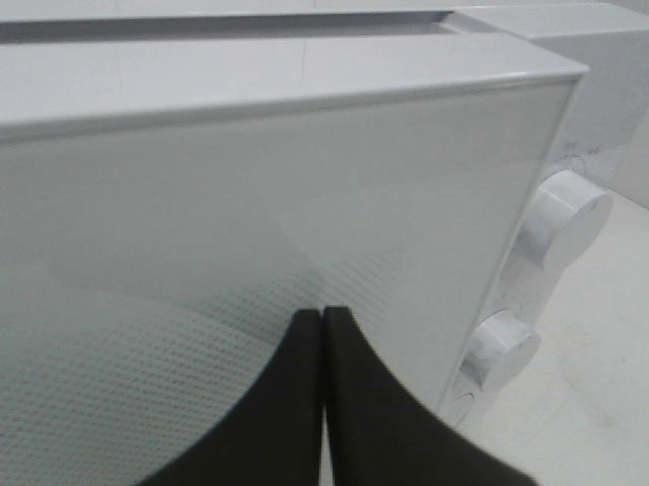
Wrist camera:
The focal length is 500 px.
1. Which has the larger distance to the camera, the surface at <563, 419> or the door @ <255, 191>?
The surface at <563, 419>.
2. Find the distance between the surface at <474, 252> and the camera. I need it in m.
About 0.156 metres.
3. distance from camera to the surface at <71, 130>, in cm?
About 7.8 centimetres.
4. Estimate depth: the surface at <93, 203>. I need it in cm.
About 8.6 centimetres.
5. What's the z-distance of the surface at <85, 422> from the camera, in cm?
About 10.8 centimetres.
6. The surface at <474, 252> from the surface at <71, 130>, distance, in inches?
About 4.7 inches.
